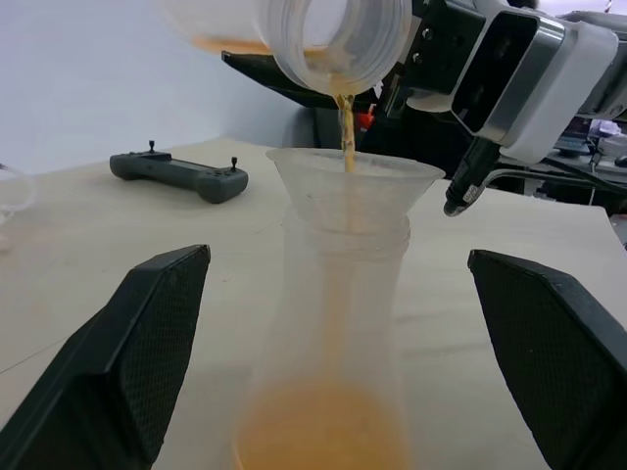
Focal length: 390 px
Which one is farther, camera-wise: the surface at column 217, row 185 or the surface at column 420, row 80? The surface at column 217, row 185 is farther.
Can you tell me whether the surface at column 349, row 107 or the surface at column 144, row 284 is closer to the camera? The surface at column 144, row 284 sits closer.
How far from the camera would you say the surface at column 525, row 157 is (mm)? The surface at column 525, row 157 sits about 145 millimeters away.
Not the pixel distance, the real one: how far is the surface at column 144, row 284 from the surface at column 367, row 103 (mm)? It comes to 154 millimeters.
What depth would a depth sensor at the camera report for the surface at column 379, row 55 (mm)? The surface at column 379, row 55 sits about 150 millimeters away.
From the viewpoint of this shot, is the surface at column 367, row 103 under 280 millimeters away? yep
